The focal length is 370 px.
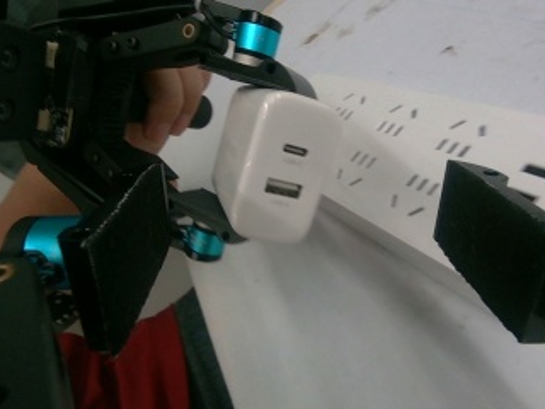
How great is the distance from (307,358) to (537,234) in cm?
15.0

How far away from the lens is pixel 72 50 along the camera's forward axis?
14.8 cm

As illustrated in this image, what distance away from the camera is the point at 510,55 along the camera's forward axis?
0.790 feet

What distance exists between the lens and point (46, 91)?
6.15 inches

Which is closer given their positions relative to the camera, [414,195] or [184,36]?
[184,36]

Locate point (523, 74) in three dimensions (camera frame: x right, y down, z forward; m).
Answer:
(0.155, -0.081, 0.227)

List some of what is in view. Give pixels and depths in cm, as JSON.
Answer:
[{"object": "charger", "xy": [275, 167], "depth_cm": 11.8}, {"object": "white power strip", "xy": [423, 145], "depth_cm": 20.0}]

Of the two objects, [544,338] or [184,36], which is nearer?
[544,338]

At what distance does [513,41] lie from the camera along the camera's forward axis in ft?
0.806

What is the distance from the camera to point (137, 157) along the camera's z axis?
0.167 m

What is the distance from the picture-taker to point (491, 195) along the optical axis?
8.9 cm

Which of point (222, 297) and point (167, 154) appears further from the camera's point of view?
point (167, 154)

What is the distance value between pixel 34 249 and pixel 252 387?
0.537 ft

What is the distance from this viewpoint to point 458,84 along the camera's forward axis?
0.822ft

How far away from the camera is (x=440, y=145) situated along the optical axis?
0.194 meters

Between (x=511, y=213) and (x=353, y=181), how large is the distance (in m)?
0.132

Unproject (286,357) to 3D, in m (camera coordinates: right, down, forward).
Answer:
(0.008, 0.085, 0.206)

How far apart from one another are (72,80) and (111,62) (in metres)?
0.018
